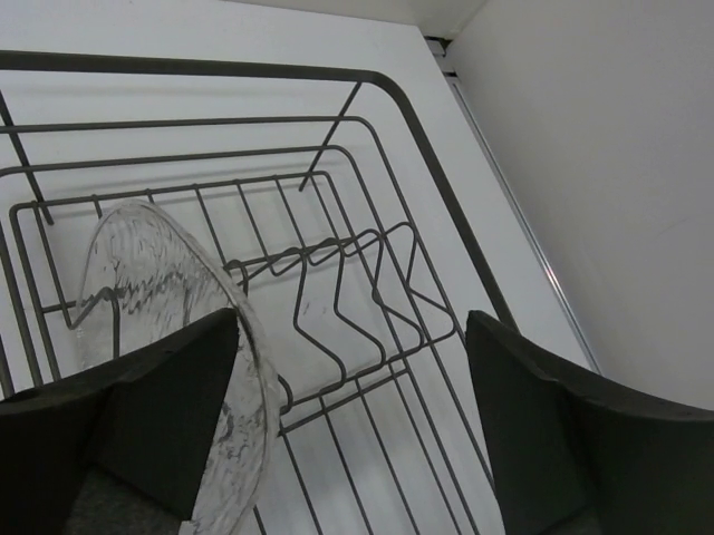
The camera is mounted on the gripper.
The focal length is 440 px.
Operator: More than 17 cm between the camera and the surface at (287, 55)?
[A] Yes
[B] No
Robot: [A]
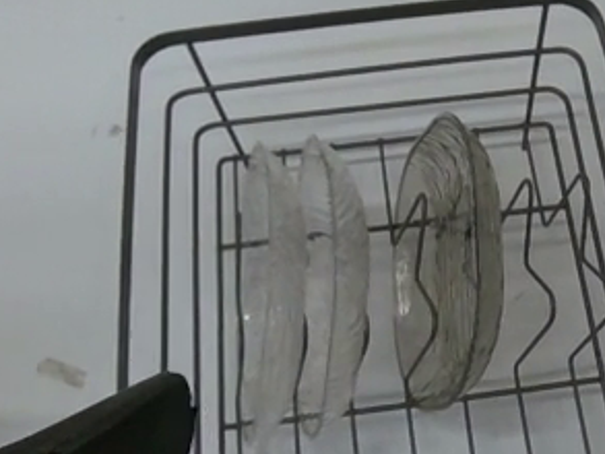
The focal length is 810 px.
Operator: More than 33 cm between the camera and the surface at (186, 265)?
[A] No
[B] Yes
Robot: [B]
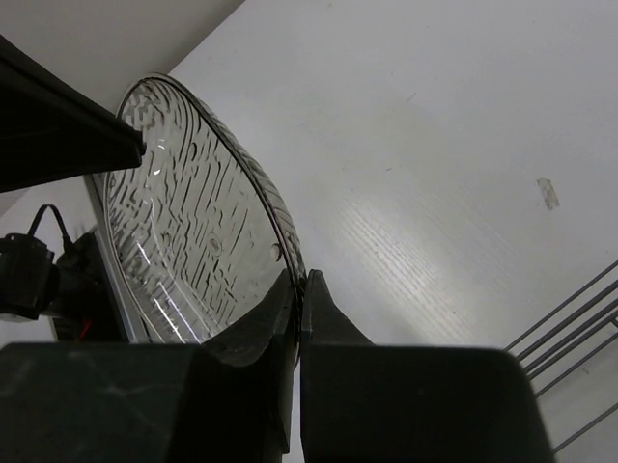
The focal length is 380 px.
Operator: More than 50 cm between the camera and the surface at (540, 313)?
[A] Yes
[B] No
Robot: [B]
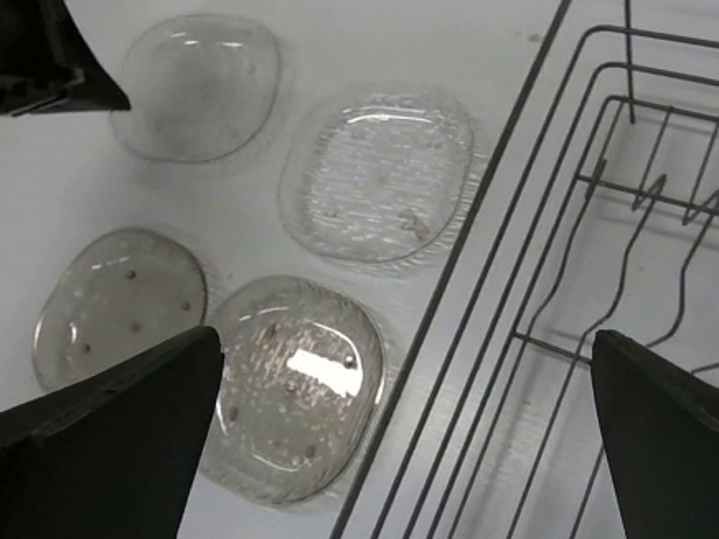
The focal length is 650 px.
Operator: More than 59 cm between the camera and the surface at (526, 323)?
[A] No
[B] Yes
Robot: [A]
